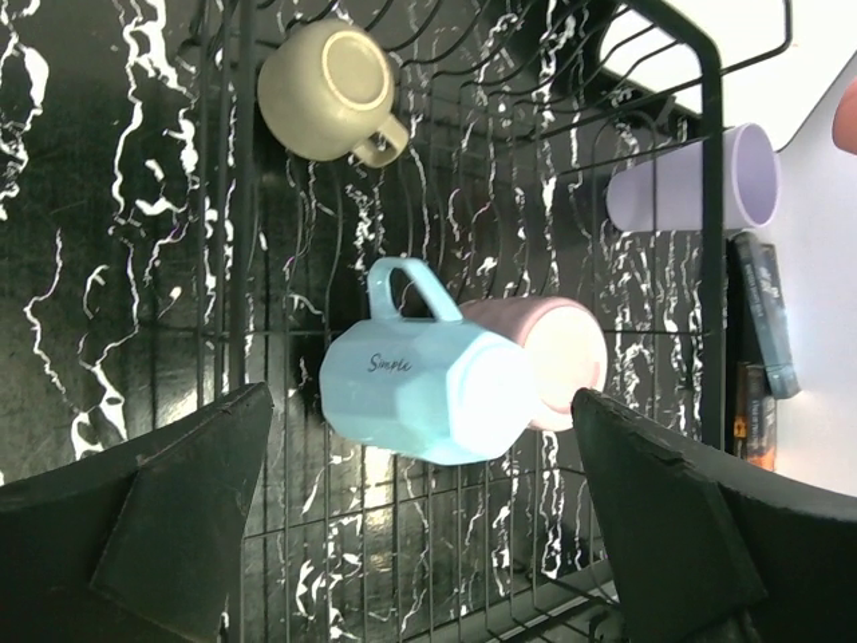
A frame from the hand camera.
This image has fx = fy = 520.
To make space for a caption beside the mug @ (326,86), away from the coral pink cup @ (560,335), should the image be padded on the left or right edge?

left

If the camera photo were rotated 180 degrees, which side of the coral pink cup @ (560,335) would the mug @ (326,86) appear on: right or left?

right

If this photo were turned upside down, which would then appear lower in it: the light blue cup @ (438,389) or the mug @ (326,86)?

the mug

